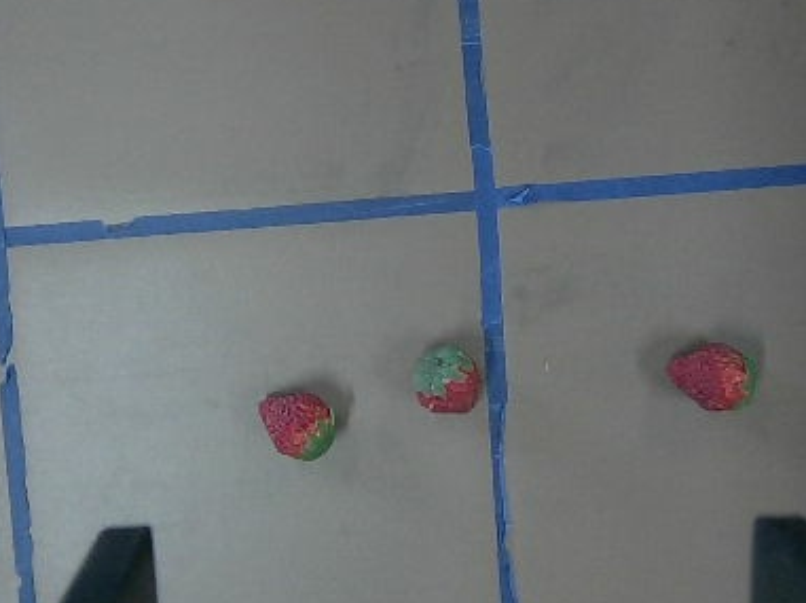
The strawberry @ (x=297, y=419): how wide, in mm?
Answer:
30mm
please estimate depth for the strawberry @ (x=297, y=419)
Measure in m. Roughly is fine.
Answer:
0.47m
